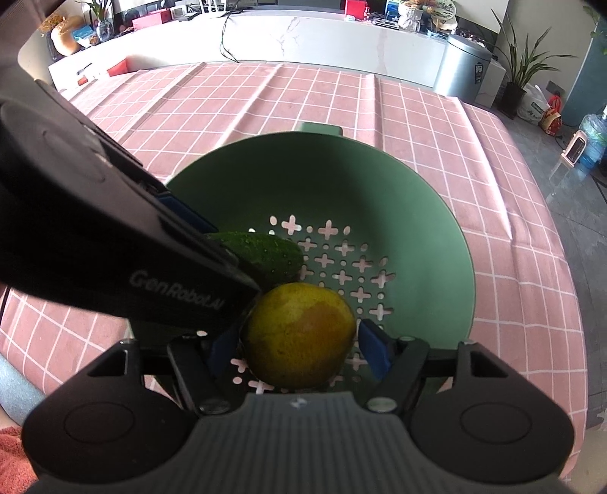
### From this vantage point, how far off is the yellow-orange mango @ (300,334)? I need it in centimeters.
The yellow-orange mango @ (300,334) has a depth from the camera of 12.3 centimetres.

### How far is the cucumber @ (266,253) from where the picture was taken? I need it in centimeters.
From where the picture was taken, the cucumber @ (266,253) is about 16.7 centimetres away.

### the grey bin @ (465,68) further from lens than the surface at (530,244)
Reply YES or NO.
YES

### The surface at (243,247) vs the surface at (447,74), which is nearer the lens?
Measured from the camera, the closer of the surface at (243,247) and the surface at (447,74) is the surface at (243,247).

